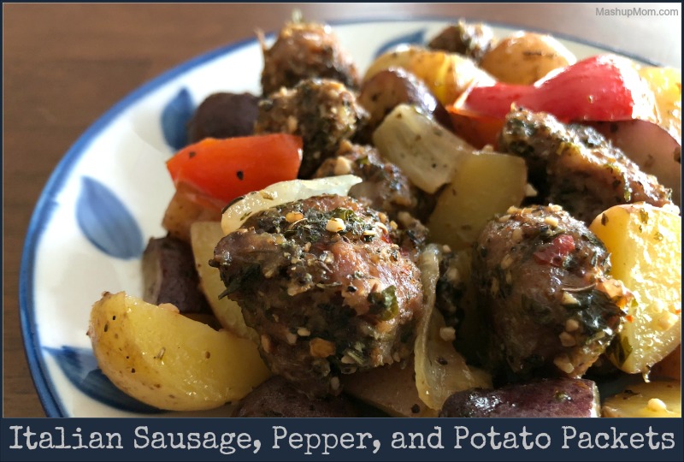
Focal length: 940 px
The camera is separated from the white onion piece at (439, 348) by 227 mm.
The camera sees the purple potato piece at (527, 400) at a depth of 210 mm.
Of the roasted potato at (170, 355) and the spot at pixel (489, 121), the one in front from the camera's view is the roasted potato at (170, 355).
